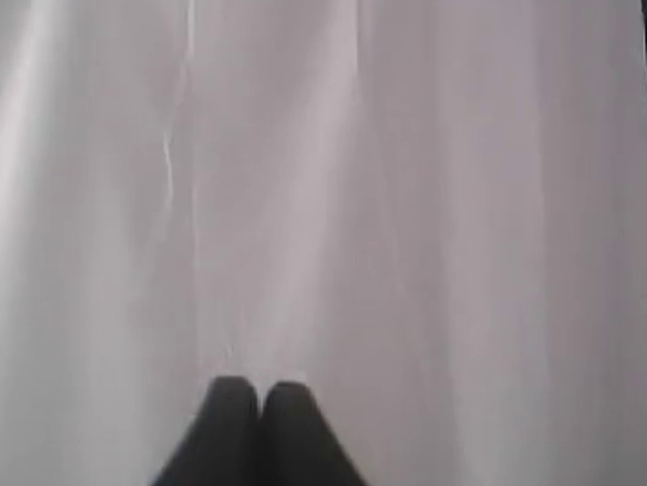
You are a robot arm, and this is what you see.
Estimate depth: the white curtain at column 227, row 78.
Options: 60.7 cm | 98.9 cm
60.7 cm
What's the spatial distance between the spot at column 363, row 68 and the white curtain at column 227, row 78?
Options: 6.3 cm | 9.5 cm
9.5 cm
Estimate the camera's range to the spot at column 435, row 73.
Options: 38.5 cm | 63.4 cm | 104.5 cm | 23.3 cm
63.4 cm
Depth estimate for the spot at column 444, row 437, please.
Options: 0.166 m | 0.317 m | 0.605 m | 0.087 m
0.605 m
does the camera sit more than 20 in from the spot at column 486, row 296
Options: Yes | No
Yes
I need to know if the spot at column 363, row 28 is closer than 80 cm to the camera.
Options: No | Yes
Yes
